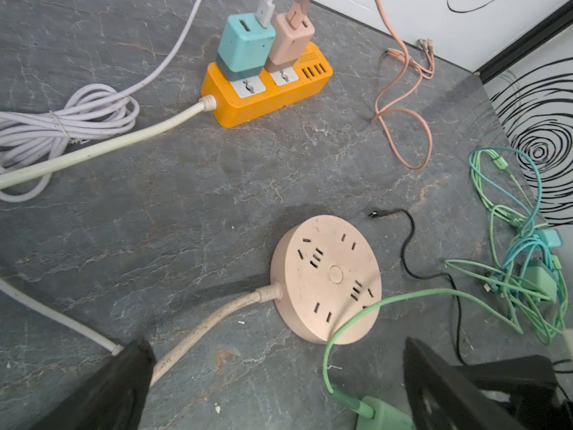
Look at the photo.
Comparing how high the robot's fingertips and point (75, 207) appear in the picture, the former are lower.
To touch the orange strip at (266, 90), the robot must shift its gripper 0.8cm to the left, 5.4cm up and 22.5cm forward.
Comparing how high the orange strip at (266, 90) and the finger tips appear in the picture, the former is higher.
